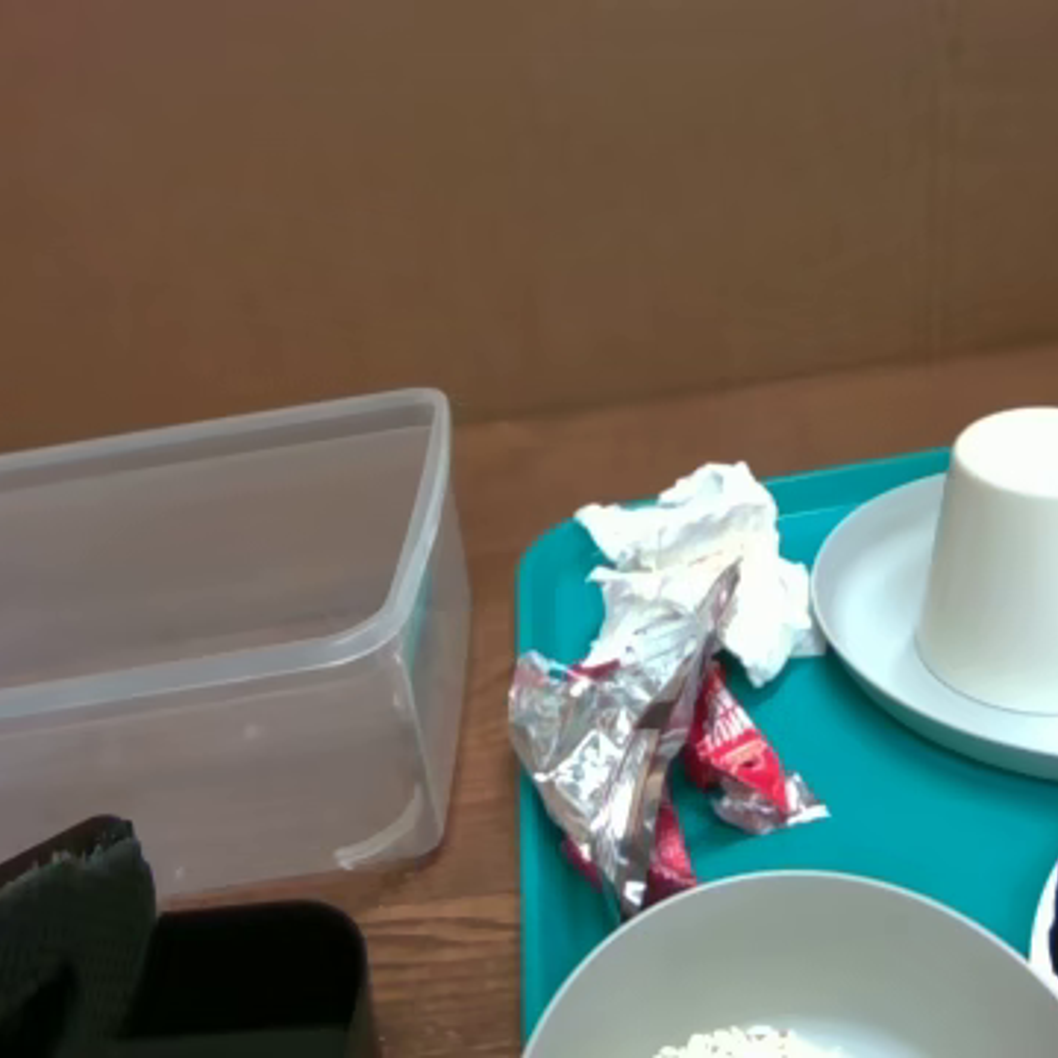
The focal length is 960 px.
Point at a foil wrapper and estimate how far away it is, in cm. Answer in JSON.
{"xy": [598, 715], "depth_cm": 29.3}
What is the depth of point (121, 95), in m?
0.54
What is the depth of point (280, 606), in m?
0.44
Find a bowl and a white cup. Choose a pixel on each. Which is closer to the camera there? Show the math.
Bowl: at (815, 953), depth ≈ 22.8 cm
White cup: at (1030, 633), depth ≈ 30.8 cm
Depths: 22.8 < 30.8
Closer: bowl
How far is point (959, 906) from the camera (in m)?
0.27
